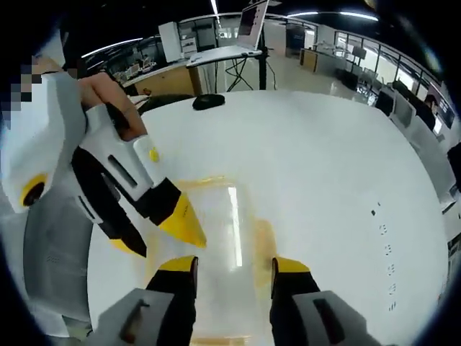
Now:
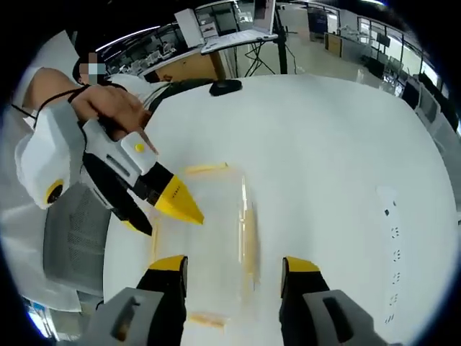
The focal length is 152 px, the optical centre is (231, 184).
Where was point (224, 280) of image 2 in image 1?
[234, 298]
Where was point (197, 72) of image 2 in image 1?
[175, 87]
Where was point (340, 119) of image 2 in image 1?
[323, 130]
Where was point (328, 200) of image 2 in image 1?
[324, 205]
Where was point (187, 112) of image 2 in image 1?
[171, 126]
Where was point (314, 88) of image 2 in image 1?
[296, 102]
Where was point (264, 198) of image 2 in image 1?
[264, 209]
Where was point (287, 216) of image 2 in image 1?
[289, 225]
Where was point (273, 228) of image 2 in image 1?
[277, 238]
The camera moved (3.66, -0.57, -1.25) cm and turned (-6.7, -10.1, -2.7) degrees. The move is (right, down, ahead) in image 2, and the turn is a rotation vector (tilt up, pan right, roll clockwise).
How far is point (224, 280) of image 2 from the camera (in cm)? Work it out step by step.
Match in image 1: (234, 298)
Lens distortion: too large to triangulate
Depth ≈ 18.1 cm
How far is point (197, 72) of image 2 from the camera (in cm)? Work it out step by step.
Match in image 1: (175, 87)
Lens distortion: too large to triangulate
Depth ≈ 126.6 cm
